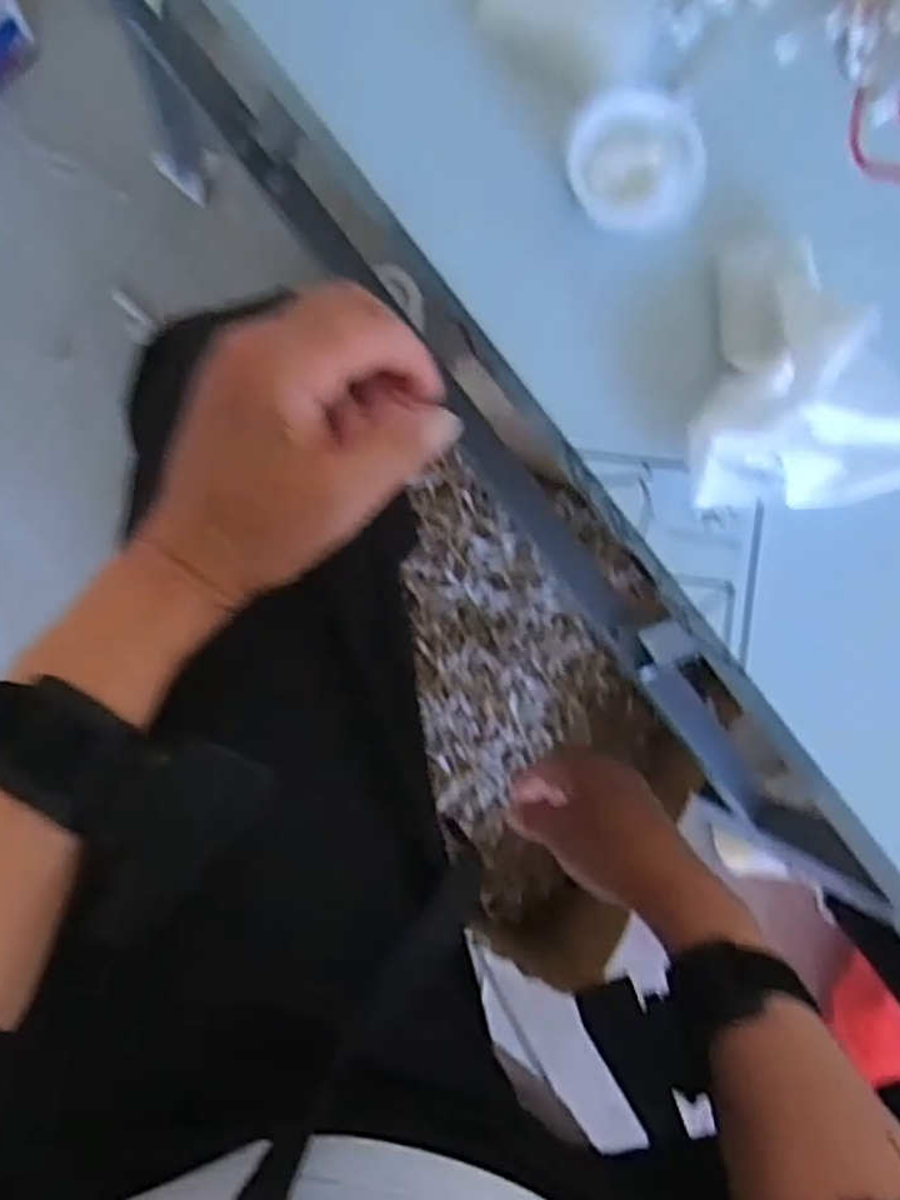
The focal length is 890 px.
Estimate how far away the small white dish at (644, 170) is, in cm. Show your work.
Opposite edges: (635, 88), (635, 234)
Real size ≈ 6.0 cm
Size in pixels = 234 - 88 = 146 px
Depth = focal length × real size / size in pixels = 890 × 6.0 / 146 = 36.6 cm
